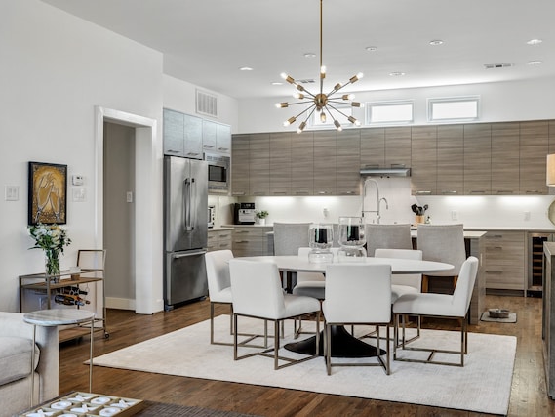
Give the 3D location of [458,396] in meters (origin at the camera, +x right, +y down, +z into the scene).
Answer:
(1.12, 1.16, 3.64)

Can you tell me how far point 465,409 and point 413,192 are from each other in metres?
5.27

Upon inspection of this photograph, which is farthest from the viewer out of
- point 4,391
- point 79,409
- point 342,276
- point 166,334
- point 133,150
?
point 133,150

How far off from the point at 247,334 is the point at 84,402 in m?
3.00

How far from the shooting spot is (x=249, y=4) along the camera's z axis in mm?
5003

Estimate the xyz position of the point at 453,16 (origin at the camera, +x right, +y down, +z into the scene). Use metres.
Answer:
(1.57, -1.72, 5.27)

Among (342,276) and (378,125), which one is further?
(378,125)

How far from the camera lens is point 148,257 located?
6.49m

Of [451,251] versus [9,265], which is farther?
[451,251]

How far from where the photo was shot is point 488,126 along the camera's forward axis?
804 centimetres

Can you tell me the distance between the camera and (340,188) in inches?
347

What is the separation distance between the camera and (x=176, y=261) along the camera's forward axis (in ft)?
22.3

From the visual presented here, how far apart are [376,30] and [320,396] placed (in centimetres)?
361

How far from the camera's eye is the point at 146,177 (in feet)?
21.3

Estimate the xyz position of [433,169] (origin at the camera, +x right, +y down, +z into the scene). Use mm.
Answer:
(2194, -548, 8309)

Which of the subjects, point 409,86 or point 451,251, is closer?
point 451,251

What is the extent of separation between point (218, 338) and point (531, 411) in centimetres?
272

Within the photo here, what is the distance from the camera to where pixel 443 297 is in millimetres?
4426

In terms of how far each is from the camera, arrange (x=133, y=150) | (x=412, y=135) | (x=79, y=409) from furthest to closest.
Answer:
(x=412, y=135) > (x=133, y=150) > (x=79, y=409)

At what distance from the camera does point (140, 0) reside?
4.90 m

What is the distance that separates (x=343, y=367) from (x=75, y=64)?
3.49 m

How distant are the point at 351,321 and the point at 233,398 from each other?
3.14 feet

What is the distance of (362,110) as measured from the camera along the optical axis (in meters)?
8.90
